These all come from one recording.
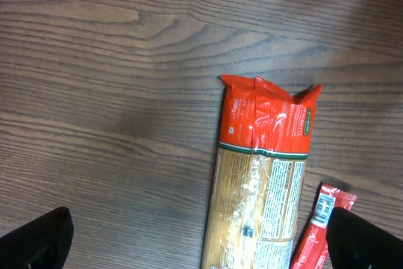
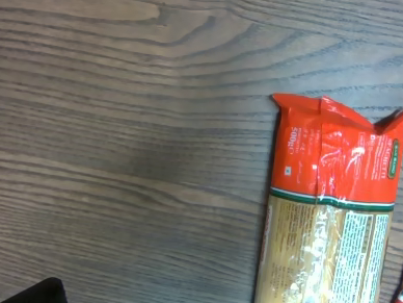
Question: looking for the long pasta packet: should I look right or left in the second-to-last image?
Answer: right

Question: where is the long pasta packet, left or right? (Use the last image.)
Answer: right

